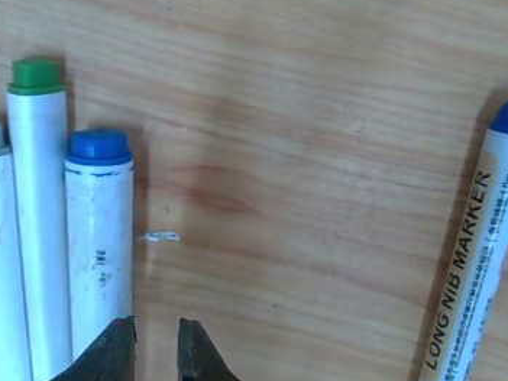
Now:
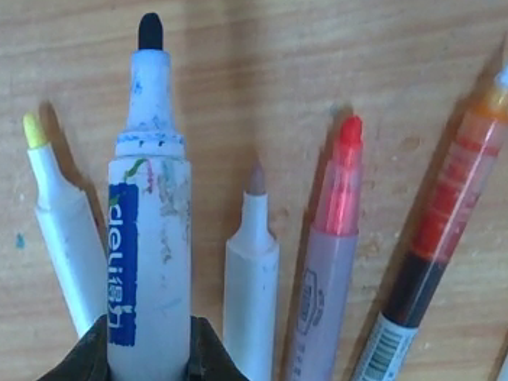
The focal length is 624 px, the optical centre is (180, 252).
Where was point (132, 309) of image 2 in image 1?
moved
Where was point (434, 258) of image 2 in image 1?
out of view
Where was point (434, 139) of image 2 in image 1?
out of view
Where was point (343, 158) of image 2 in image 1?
out of view
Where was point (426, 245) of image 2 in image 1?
out of view
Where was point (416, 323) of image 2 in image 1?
out of view
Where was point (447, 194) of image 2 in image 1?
out of view
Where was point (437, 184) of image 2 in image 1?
out of view
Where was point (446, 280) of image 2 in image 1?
out of view
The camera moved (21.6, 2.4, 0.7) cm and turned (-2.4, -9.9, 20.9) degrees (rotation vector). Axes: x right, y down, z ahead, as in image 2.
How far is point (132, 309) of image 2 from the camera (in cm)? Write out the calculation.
In image 1: it moved, so can't triangulate
Estimated depth ≈ 10.5 cm
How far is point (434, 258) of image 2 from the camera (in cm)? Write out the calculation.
In image 1: out of view, so can't triangulate
Estimated depth ≈ 14.1 cm
